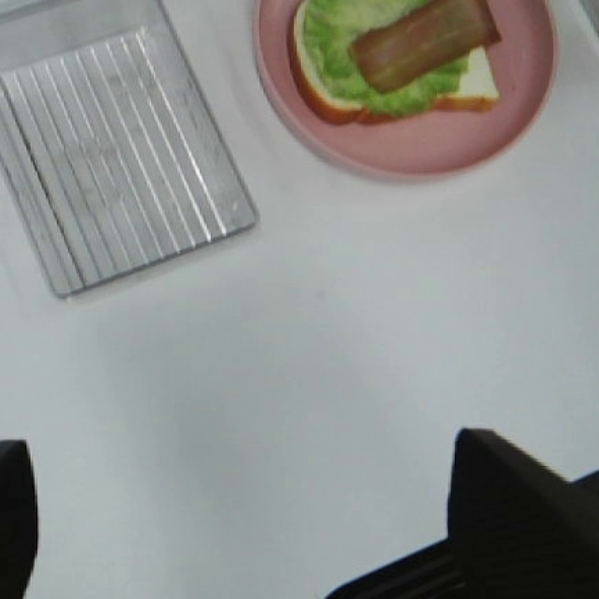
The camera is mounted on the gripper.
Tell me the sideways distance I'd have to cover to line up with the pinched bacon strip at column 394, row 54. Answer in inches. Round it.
Looks like 4 inches right.

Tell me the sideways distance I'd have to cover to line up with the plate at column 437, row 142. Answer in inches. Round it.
Looks like 6 inches right.

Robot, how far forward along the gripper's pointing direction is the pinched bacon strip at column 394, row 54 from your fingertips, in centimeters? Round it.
Around 39 centimeters to go.

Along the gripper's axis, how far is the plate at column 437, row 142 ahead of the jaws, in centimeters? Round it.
That'd be 38 centimeters.

